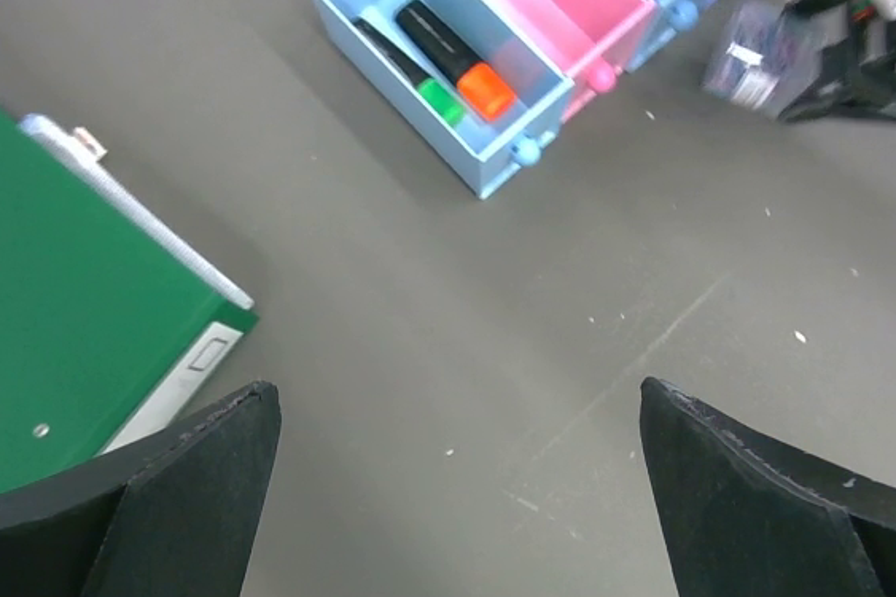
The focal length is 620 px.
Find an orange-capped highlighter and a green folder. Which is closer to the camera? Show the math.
Orange-capped highlighter: at (484, 91), depth ≈ 42.8 cm
Green folder: at (81, 319), depth ≈ 34.6 cm
Compare the depths: 34.6 < 42.8
Closer to the camera: green folder
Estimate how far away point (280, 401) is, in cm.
41.4
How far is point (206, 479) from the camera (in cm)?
10.9
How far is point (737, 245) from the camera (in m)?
0.432
